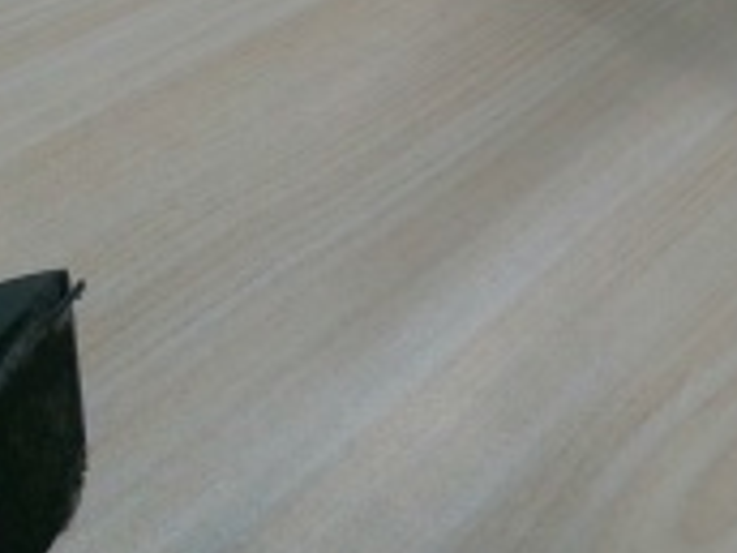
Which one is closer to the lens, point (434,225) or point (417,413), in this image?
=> point (417,413)
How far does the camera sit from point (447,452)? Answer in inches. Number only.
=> 5.5
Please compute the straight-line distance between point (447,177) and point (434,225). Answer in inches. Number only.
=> 0.5
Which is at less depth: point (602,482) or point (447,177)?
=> point (602,482)
